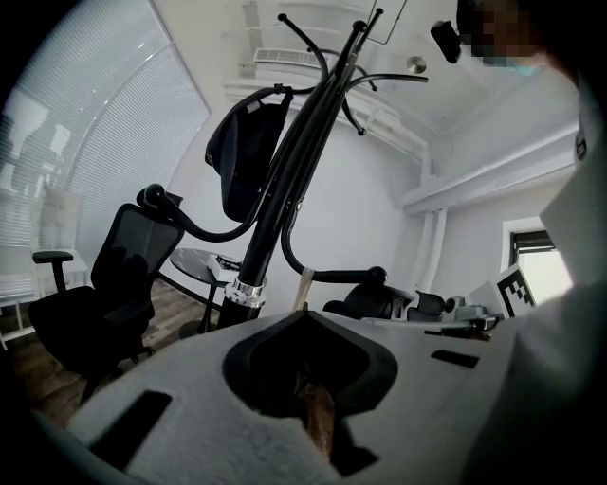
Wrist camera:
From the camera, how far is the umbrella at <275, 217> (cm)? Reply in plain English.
Judging by eye, the umbrella at <275, 217> is 16.4 cm from the camera.
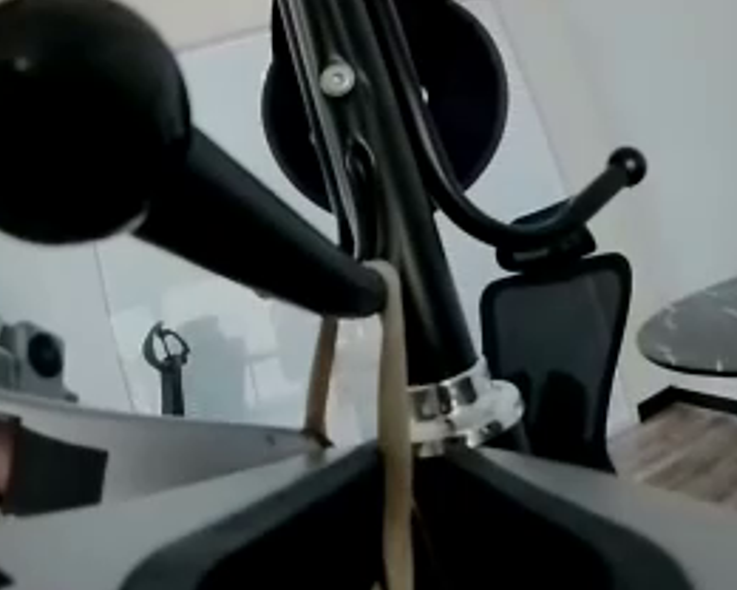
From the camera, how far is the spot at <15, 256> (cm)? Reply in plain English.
Judging by eye, the spot at <15, 256> is 175.2 cm from the camera.
